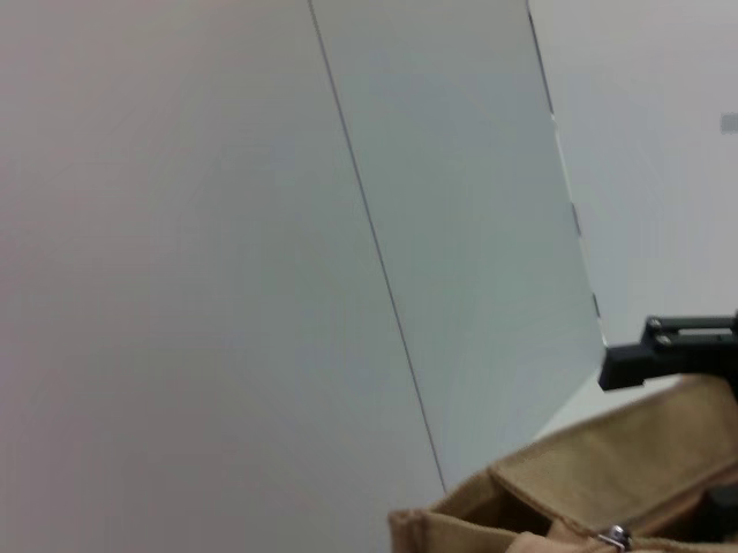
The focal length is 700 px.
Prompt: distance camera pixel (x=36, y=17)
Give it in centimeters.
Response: about 39.4 cm

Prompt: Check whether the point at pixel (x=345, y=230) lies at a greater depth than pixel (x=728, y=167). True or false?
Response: false

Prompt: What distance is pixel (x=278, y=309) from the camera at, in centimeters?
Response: about 50.9 cm

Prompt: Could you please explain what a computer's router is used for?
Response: A router passes data between networks, such as between a home network and the internet.

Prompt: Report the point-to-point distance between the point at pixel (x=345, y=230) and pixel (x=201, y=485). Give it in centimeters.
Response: about 22.9 cm

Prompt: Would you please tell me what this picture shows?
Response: It shows a tilted view of smooth, pale panels with tan fabric and black hardware towards the lower right.

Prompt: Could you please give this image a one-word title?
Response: Panels

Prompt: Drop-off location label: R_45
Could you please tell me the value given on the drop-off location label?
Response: The drop-off location label is R_45.

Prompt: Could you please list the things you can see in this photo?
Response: I can see pale flat panels, a tan fabric item with an opening, and some black mechanical parts.

